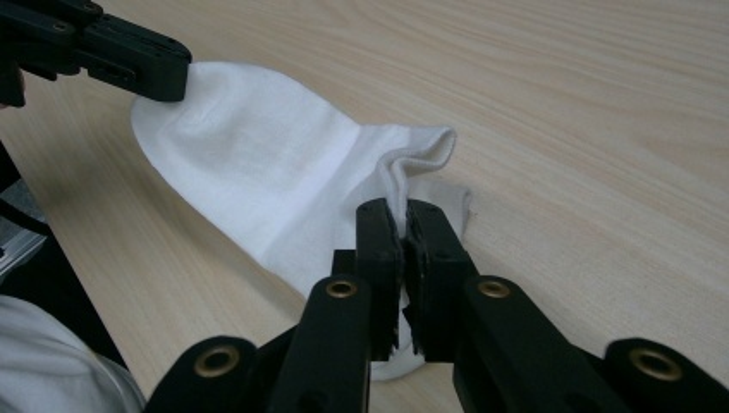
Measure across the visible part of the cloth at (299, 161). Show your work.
Actual size: about 8.4 cm
Edge pixels: (265, 268), (321, 96)
Apparent size = sqrt((321 - 265)^2 + (268 - 96)^2) = 181 px
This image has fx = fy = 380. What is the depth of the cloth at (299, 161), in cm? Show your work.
Distance from the camera = focal length * actual size / apparent size = 380 * 8.4 / 181 = 17.6 cm
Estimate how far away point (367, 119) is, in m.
0.222
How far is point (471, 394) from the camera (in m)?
0.065
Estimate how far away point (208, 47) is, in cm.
29.6
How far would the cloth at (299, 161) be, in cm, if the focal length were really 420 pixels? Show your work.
Distance from the camera = focal length * actual size / apparent size = 420 * 8.4 / 181 = 19.5 cm
